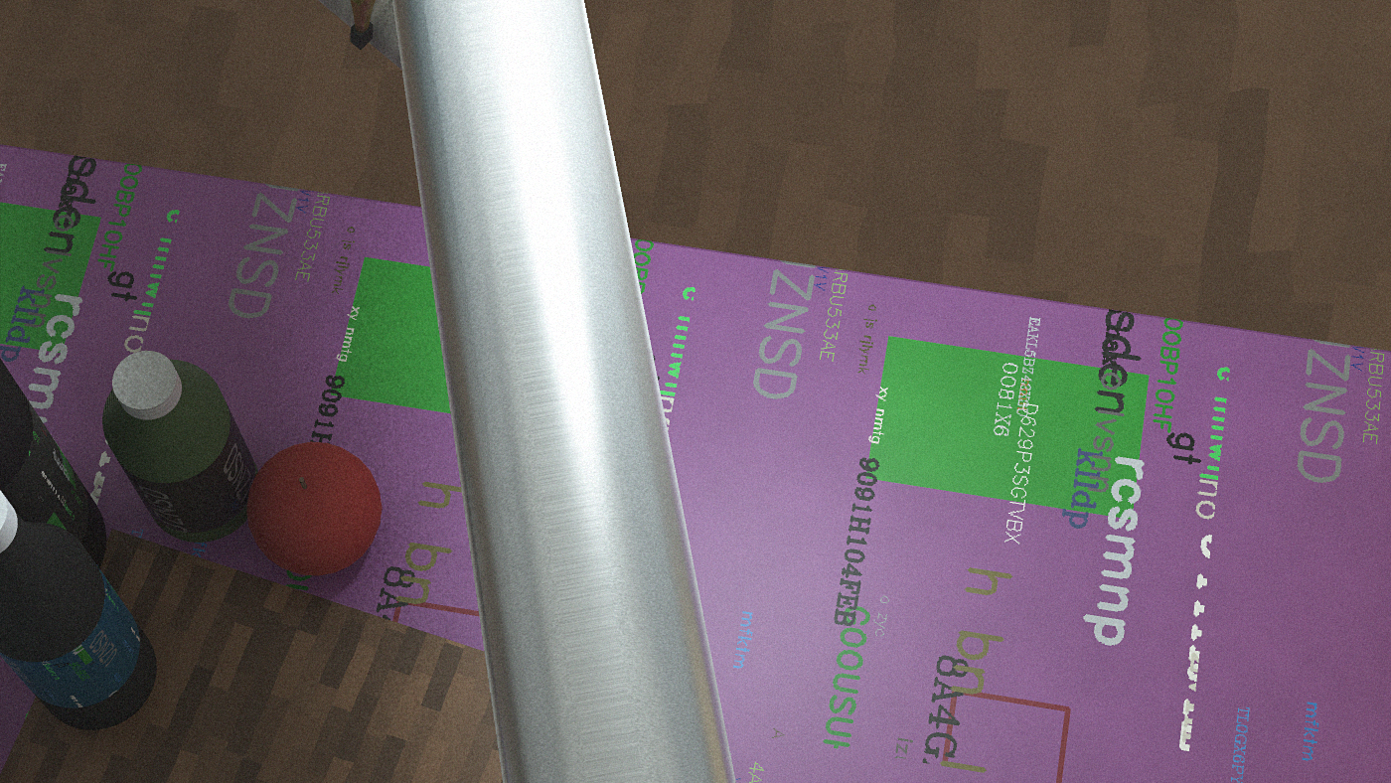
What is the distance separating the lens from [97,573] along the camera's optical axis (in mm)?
1215

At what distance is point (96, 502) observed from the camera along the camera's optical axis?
1365 mm

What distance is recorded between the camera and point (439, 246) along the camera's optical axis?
921mm

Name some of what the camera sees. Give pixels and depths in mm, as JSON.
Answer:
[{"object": "bottle", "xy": [179, 446], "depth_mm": 1258}]

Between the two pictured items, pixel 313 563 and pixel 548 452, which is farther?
pixel 313 563

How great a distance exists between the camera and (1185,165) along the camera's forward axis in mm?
2247

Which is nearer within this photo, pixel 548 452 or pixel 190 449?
pixel 548 452

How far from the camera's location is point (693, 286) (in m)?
1.406

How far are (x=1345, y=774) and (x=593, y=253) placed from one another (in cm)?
57.9

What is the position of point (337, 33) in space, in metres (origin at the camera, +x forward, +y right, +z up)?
(2.315, -0.314, 0.314)

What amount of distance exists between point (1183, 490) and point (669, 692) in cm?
60.5

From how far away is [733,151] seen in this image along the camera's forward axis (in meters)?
2.261

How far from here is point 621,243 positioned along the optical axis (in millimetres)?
919

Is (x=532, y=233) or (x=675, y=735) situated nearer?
(x=675, y=735)

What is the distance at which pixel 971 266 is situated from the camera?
2214mm

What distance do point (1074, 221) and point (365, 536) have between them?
1057 mm

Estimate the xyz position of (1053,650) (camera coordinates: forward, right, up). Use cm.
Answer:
(132.3, 18.0, -13.0)

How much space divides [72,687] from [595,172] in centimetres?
46.7
